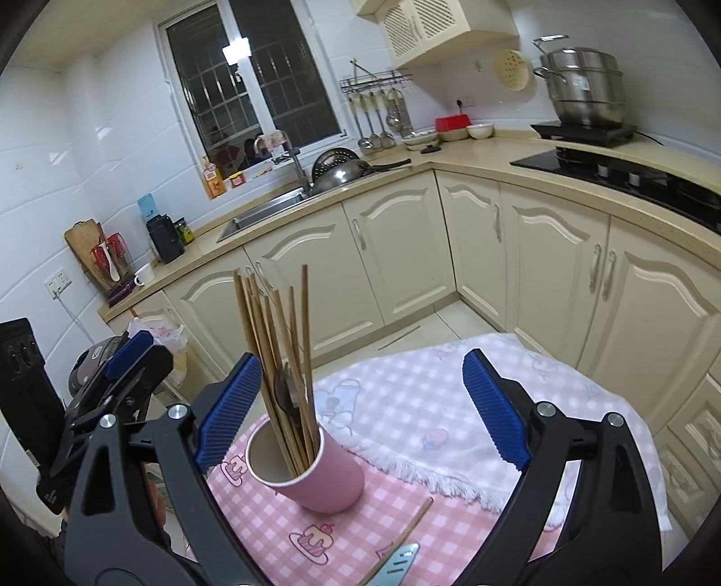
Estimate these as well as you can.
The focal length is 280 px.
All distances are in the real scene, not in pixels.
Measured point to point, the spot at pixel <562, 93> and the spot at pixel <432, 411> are 0.895 meters apart.
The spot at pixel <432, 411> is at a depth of 0.301 meters.
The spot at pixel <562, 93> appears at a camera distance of 0.523 meters.
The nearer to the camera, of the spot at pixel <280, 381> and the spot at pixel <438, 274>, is the spot at pixel <280, 381>.
